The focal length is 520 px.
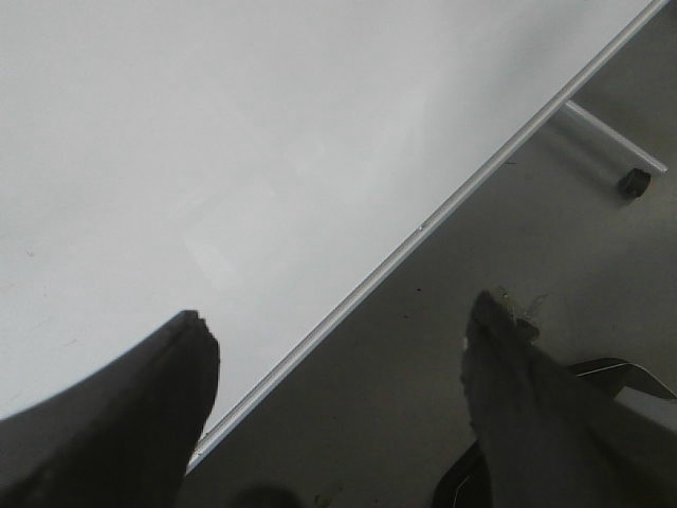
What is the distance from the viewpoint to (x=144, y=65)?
0.305 metres

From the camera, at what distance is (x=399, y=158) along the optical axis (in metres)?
0.442

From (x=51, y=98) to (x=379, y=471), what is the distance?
97.6 centimetres

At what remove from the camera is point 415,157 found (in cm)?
45.2

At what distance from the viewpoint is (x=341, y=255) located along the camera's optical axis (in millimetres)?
454

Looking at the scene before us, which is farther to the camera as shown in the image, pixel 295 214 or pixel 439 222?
pixel 439 222

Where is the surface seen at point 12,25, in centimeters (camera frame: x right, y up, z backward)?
(-16.5, 10.3, -26.3)

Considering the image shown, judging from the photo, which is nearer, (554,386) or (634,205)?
(554,386)

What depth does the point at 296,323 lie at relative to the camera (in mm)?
457

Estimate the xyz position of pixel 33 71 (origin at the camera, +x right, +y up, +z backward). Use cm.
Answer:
(-16.1, 8.4, -27.6)

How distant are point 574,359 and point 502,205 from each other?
0.370m

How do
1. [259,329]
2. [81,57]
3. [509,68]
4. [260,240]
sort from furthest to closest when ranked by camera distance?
[509,68] → [259,329] → [260,240] → [81,57]

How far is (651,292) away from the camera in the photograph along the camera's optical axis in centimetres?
113.2

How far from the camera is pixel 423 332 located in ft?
3.749

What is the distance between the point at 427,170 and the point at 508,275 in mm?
780

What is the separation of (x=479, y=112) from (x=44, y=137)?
34.8 centimetres

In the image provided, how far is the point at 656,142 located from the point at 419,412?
2.755 ft

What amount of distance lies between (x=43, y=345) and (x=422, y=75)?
0.335m

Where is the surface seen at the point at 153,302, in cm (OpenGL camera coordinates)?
(-13.2, -5.1, -37.0)

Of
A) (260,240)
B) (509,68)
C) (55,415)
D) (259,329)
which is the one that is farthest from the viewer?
(509,68)

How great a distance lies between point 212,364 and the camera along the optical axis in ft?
0.375

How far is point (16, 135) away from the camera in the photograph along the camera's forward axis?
0.283 metres
